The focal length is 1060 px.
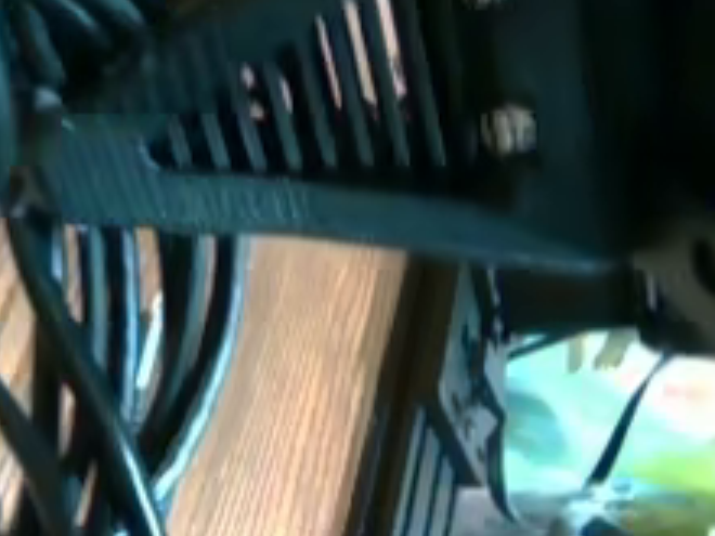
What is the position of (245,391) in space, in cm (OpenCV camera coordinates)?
(-3.7, 4.0, 34.6)

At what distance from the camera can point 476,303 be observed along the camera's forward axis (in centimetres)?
49.0

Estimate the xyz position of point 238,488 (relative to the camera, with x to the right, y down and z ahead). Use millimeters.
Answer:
(-38, 69, 336)

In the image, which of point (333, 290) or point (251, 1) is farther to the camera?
point (333, 290)

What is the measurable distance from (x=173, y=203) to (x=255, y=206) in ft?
0.037

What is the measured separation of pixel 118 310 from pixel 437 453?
0.318 metres

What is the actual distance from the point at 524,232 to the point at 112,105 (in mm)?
59

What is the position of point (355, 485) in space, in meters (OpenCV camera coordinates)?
(-0.003, 0.083, 0.420)

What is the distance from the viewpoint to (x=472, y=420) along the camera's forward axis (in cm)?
46.7

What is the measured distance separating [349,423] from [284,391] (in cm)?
5.6

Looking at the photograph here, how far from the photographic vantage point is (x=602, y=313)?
471 millimetres

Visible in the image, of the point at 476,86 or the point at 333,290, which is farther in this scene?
the point at 333,290

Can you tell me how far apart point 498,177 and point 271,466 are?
230mm

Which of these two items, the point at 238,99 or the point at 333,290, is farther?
the point at 333,290

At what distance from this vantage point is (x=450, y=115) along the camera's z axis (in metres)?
0.147

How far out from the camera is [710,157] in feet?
0.467

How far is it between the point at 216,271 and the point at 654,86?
6.7cm

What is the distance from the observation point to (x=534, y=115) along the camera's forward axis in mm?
142

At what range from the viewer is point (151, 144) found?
5.55 inches

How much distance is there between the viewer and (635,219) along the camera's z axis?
0.151 meters

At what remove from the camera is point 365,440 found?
434 millimetres
